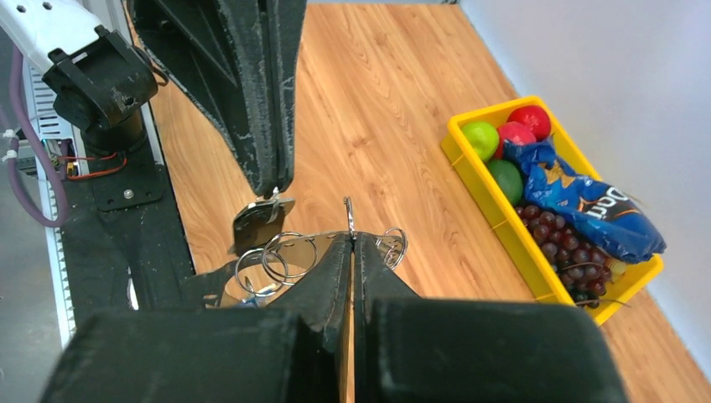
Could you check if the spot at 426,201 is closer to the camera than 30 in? yes
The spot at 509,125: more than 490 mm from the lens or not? yes
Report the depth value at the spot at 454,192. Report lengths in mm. 600 mm
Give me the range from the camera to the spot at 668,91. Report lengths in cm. 57.5 cm
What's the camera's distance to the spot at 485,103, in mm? 732 mm
